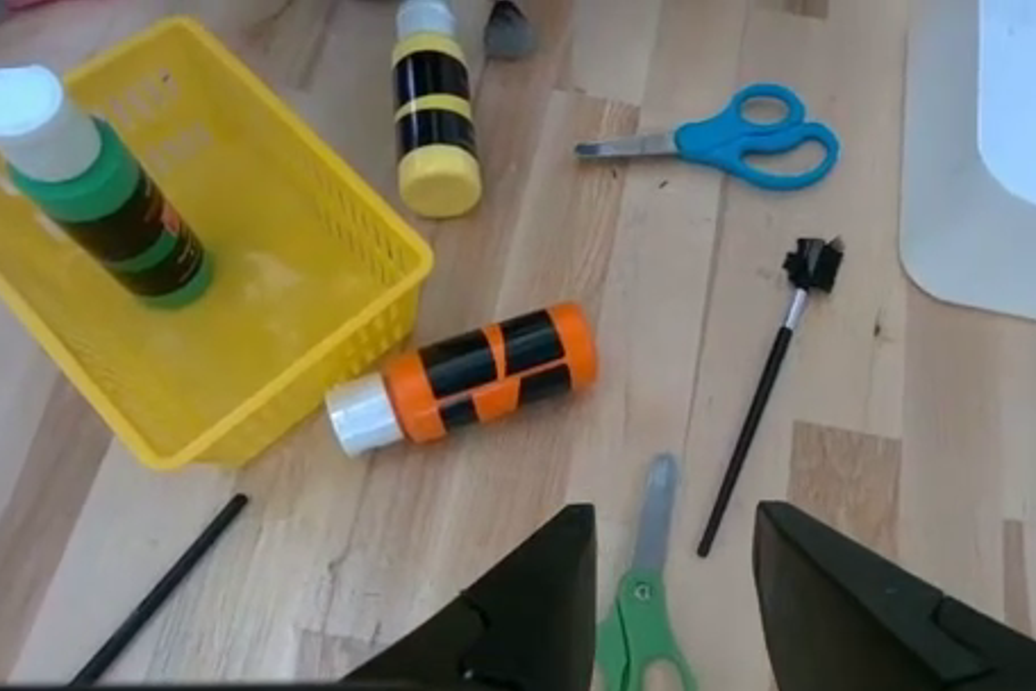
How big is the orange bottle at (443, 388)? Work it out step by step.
Real size ~ 9.8 cm
Opposite edges: (332, 425), (591, 339)
Size in the image = sqrt((591 - 332)**2 + (425 - 339)**2) = 273 px
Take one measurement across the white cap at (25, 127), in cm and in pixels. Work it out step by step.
Real size ~ 2.4 cm
Opposite edges: (3, 151), (62, 91)
Size in the image = sqrt((62 - 3)**2 + (151 - 91)**2) = 84 px
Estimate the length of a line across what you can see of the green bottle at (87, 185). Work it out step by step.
Real size ~ 3.3 cm
Opposite edges: (55, 220), (125, 145)
Size in the image = sqrt((125 - 55)**2 + (220 - 145)**2) = 103 px
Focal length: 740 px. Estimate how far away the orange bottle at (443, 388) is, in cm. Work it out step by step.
Distance = focal length * real size / size in the image = 740 * 9.8 / 273 = 26.6 cm
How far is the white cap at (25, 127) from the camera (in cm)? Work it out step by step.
Distance = focal length * real size / size in the image = 740 * 2.4 / 84 = 21.1 cm
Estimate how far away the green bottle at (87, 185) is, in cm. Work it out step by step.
Distance = focal length * real size / size in the image = 740 * 3.3 / 103 = 23.7 cm
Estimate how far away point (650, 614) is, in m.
0.273
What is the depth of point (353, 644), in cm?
26.2
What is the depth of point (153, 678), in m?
0.253
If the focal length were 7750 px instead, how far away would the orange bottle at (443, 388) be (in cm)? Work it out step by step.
Distance = focal length * real size / size in the image = 7750 * 9.8 / 273 = 278.2 cm
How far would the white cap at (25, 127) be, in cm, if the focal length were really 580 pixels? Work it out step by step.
Distance = focal length * real size / size in the image = 580 * 2.4 / 84 = 16.6 cm
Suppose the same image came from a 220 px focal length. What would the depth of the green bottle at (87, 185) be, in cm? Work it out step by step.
Distance = focal length * real size / size in the image = 220 * 3.3 / 103 = 7.0 cm
